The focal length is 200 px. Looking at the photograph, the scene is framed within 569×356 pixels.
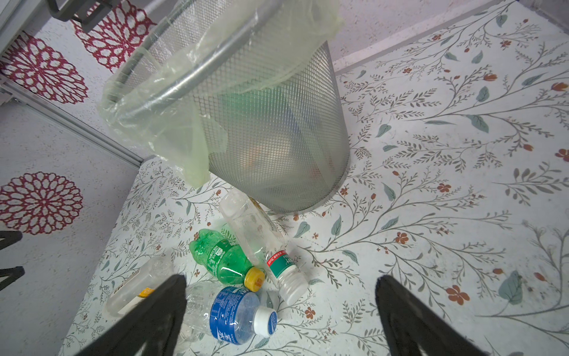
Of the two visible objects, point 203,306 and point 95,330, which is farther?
point 95,330

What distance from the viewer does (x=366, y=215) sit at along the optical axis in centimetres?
31.3

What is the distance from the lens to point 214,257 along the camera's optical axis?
1.088 ft

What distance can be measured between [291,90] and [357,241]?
0.231 m

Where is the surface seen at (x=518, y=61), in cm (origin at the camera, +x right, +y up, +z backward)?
(37.6, 16.6, -31.6)

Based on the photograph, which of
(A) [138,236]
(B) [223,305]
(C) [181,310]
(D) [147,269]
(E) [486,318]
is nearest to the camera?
(C) [181,310]

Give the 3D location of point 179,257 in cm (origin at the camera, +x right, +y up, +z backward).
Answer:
(-23.7, -18.2, -45.6)

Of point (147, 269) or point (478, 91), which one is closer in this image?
point (478, 91)

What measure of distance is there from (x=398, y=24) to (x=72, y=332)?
1.061m

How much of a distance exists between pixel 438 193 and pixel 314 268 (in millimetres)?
208

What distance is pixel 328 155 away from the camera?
284 mm

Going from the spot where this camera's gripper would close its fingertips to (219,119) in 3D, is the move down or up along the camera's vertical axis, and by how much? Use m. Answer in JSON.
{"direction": "up", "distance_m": 0.092}

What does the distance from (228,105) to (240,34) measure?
48 millimetres

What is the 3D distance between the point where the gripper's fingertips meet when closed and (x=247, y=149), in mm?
138

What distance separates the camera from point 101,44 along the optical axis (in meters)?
0.488

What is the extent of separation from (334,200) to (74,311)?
811 millimetres

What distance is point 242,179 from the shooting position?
0.259 meters

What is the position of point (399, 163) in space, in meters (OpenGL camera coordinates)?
(0.192, 0.015, -0.327)

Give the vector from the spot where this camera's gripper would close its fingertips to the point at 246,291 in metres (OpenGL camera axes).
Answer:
(-0.053, -0.116, -0.204)

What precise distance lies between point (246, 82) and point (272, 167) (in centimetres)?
11.1

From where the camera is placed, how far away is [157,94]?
140 mm

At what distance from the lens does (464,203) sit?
0.264m

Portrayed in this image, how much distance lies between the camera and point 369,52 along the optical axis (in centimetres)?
48.6

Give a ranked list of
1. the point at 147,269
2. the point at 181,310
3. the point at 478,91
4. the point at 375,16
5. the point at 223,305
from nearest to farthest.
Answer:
the point at 181,310 < the point at 223,305 < the point at 478,91 < the point at 147,269 < the point at 375,16

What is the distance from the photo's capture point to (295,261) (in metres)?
0.331

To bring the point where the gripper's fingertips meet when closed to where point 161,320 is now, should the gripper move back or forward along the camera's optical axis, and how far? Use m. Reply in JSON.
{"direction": "back", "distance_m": 0.017}

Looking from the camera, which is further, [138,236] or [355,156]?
[138,236]
